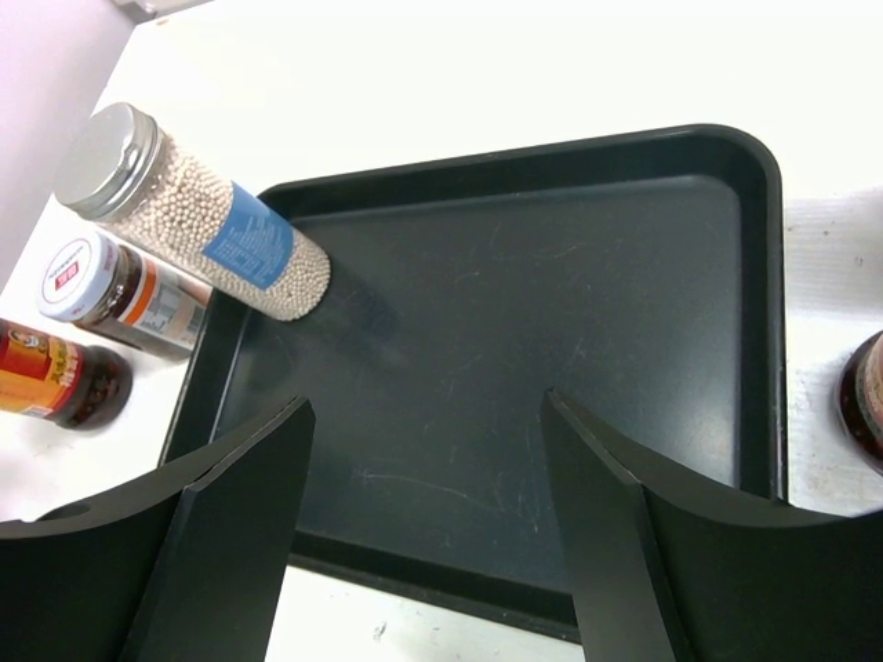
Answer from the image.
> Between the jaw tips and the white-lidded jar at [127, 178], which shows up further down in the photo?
the jaw tips
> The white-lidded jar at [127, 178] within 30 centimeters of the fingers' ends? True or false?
true
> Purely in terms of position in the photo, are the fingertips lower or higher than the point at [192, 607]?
higher
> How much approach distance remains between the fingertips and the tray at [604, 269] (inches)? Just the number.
5.1
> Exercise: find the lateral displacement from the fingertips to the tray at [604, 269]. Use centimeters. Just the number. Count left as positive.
-9.0
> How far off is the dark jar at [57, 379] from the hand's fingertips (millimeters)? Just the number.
346
